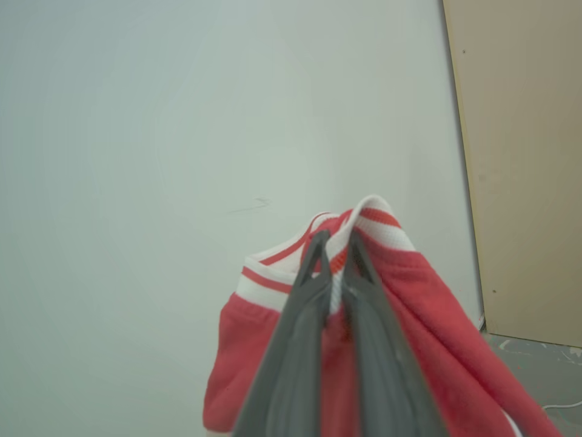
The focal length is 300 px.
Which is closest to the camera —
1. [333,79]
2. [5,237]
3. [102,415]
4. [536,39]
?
[5,237]

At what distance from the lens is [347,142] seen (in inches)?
23.23

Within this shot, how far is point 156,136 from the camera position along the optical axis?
1.267 feet

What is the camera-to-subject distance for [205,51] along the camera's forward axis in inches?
16.57

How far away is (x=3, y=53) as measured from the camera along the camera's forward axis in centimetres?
30.0

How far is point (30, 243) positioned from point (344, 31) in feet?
2.012

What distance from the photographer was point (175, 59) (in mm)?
397

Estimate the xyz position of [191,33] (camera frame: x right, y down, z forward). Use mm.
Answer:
(-132, -247, 411)

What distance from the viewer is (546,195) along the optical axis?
0.760 metres

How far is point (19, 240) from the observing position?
0.309 m

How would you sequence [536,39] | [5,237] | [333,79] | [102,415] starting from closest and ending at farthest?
[5,237] → [102,415] → [333,79] → [536,39]

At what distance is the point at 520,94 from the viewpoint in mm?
743

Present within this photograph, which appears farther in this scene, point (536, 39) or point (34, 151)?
point (536, 39)

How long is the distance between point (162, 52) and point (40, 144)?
177 mm

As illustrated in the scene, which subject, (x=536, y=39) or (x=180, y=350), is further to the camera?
(x=536, y=39)

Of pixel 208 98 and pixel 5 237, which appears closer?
pixel 5 237

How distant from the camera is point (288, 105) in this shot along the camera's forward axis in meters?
0.510

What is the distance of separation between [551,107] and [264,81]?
2.519 ft

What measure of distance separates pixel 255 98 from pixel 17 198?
0.318 m

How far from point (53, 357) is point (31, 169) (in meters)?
0.203

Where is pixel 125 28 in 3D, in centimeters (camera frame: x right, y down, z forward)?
(-19.3, -22.2, 36.3)

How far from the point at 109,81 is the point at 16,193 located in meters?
0.153

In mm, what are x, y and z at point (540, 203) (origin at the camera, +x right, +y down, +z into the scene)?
(727, -48, 774)
